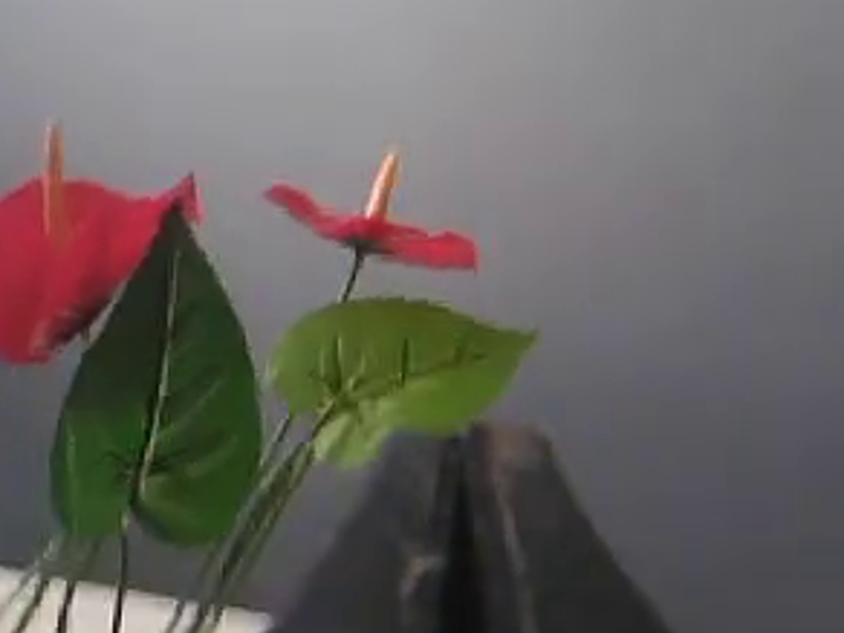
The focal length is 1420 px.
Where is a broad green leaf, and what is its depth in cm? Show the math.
Pixel: (380, 368)
Edges: (291, 404), (500, 328)
Span in the image = √((500 − 291)² + (404 − 328)²) = 222 px
Actual span ≈ 8.9 cm
Depth = focal length × actual span ÷ span in the image = 1420 × 8.9 ÷ 222 = 56.9 cm
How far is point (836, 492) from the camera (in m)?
0.964
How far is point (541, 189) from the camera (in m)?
1.016
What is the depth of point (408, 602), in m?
0.087
